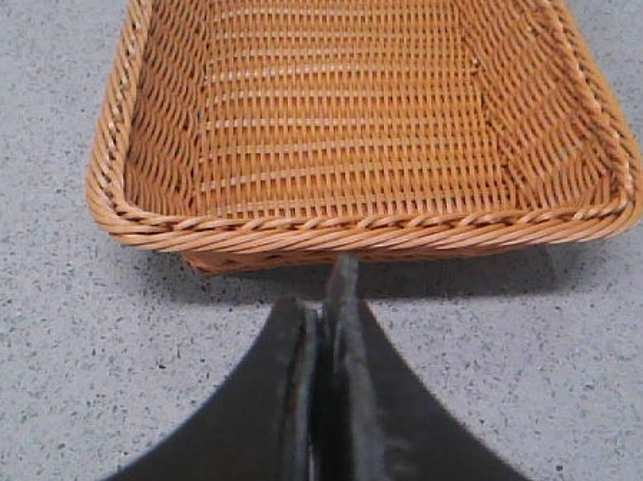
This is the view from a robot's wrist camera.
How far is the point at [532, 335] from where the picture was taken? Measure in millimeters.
Roughly 331 millimeters.
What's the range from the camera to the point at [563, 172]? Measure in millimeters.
Its depth is about 344 millimeters.
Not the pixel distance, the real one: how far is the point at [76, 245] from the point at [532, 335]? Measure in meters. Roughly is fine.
I get 0.23 meters.
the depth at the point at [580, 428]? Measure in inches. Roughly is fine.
Looks like 12 inches.
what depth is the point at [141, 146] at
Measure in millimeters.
That's 330 millimeters.
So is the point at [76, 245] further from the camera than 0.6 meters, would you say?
no
